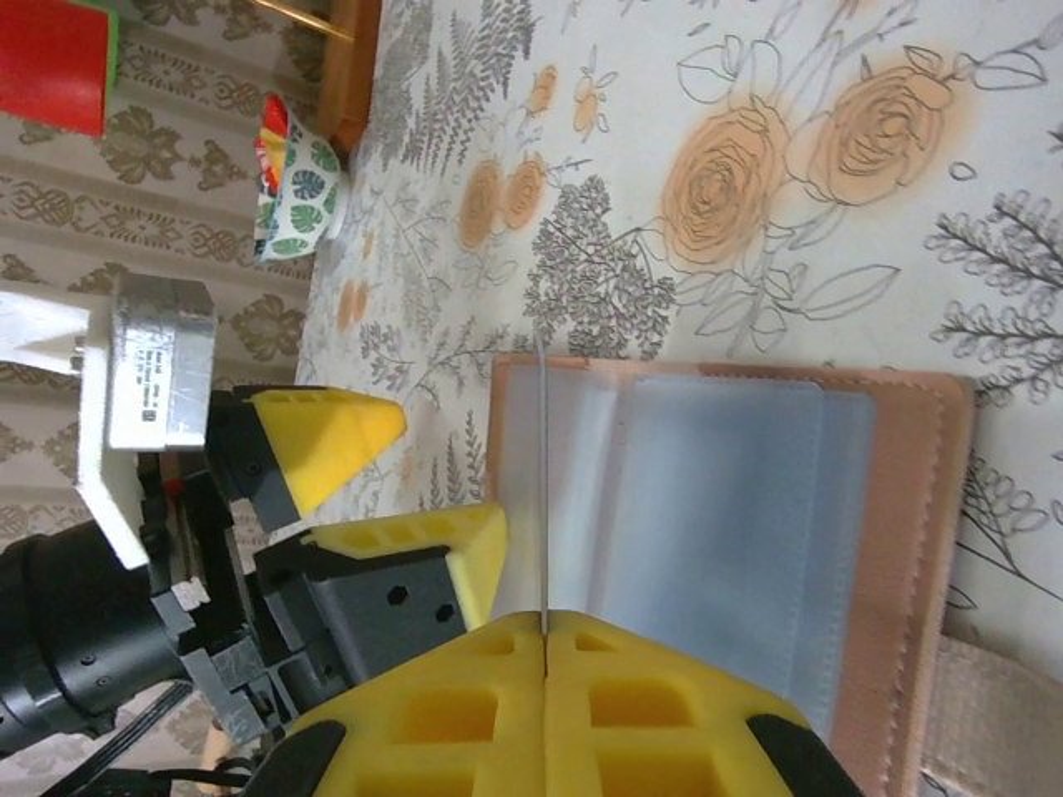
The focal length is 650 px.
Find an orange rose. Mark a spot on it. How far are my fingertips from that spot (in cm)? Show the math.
Where the fingertips would meet: at (544, 645), depth ≈ 9.3 cm
Orange rose: at (724, 178), depth ≈ 15.8 cm
Ahead = object depth − fingertip depth = 15.8 − 9.3 = 6.5 cm
Right of the fingertips ≈ 4.5 cm
Down from the fingertips ≈ -8.9 cm
Distance = √(ahead² + right² + down²) = √(6.5² + 4.5² + (-8.9)²) = 11.9 cm
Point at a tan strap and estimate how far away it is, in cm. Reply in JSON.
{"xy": [994, 731], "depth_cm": 9.5}
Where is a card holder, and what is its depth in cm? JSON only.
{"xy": [891, 435], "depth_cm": 11.1}
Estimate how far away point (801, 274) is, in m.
0.14
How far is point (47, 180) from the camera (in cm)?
55.0
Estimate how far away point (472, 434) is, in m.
0.26
